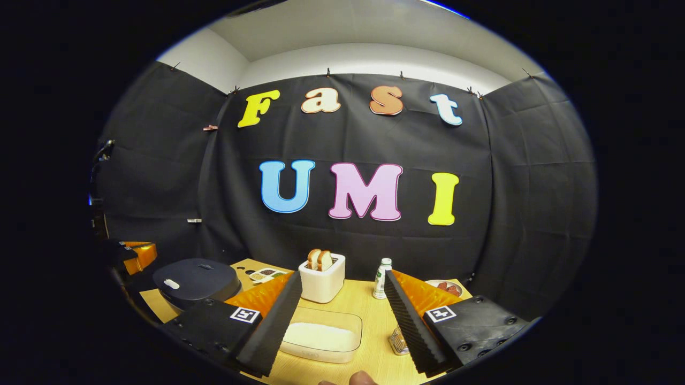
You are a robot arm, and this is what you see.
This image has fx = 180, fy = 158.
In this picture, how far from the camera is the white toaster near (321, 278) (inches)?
Roughly 20.4 in.
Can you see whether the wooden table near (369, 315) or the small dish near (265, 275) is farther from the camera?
The small dish.
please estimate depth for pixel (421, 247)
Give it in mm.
Roughly 815 mm.
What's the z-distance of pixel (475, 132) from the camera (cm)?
Roughly 82.0 cm.
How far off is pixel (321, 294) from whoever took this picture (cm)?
Roughly 51.7 cm.
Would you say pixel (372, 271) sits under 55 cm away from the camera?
No.
